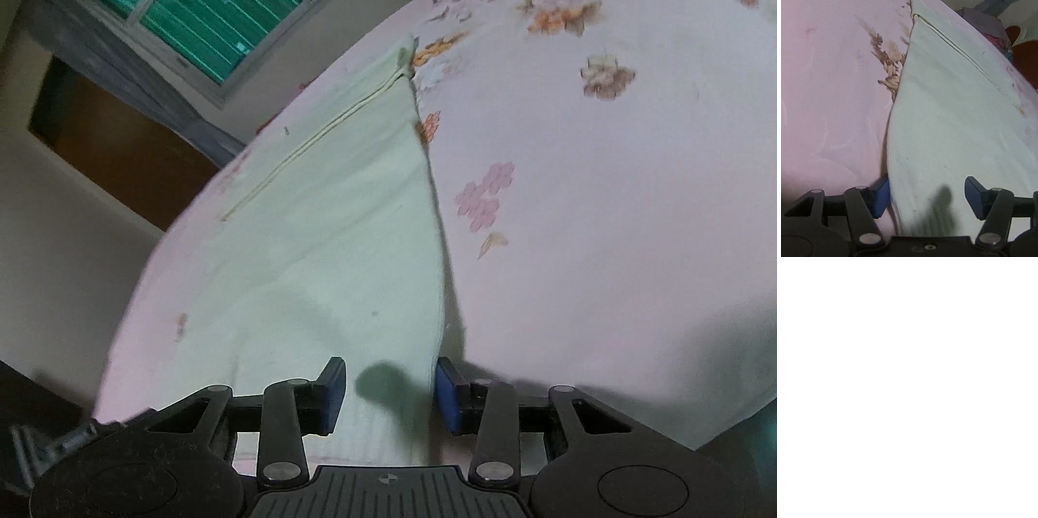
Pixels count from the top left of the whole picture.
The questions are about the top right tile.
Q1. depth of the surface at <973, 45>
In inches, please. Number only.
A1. 21

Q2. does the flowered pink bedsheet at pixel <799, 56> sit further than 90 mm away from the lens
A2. yes

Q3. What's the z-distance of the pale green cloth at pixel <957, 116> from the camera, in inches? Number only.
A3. 10

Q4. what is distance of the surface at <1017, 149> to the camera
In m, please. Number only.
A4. 0.35

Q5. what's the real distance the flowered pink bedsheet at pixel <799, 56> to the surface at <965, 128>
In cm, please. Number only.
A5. 21

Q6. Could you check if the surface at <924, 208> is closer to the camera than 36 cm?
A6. yes

